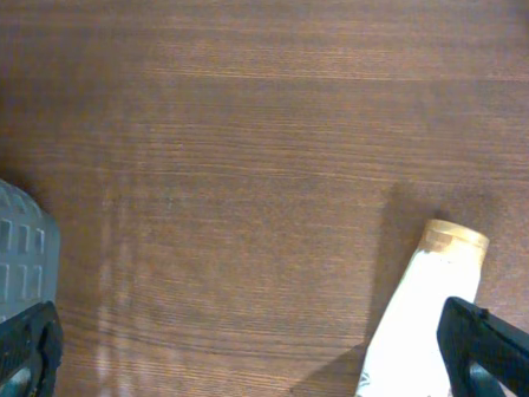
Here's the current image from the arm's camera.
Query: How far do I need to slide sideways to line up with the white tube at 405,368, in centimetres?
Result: 12.0 centimetres right
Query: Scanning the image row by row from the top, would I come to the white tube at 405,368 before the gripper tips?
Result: no
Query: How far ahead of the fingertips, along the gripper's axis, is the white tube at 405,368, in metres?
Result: 0.135 metres
